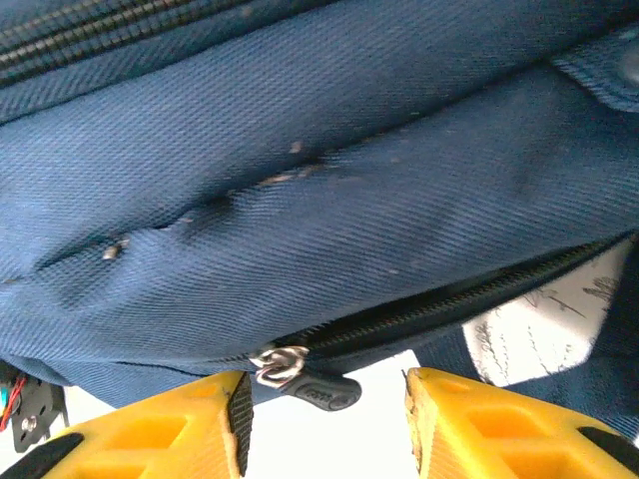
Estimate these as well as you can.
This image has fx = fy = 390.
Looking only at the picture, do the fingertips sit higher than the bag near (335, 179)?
no

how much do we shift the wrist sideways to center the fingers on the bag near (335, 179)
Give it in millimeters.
right by 1

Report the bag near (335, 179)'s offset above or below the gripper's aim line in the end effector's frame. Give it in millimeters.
up by 53

